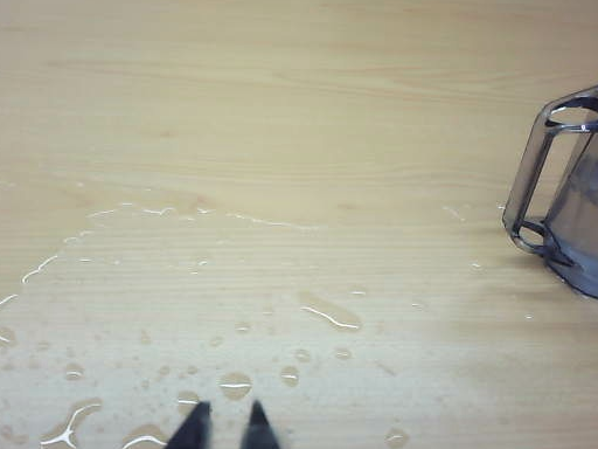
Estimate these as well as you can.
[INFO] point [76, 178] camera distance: 0.331 meters
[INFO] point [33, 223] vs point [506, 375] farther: point [33, 223]
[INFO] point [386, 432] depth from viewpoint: 0.222 meters
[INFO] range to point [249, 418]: 0.220 meters
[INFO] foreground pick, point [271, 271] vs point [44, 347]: point [44, 347]
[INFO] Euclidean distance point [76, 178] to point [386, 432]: 0.236 meters
